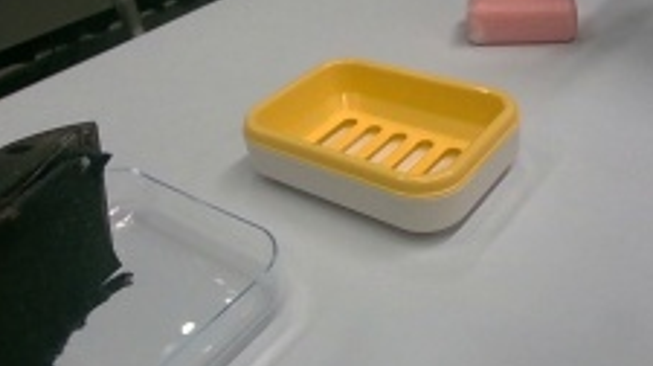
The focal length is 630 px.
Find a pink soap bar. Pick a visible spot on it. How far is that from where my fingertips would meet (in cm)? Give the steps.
Where the fingertips would meet: pixel (410, 170), depth ≈ 11.4 cm
Pink soap bar: pixel (518, 13), depth ≈ 44.3 cm
Ahead = object depth - fingertip depth = 44.3 - 11.4 = 32.9 cm
Right of the fingertips ≈ 10.3 cm
Down from the fingertips ≈ -8.9 cm
Distance = √(ahead² + right² + down²) = √(32.9² + 10.3² + (-8.9)²) = 35.6 cm
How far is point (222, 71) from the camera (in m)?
0.476
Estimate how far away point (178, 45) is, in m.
0.531
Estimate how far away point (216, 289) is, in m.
0.280
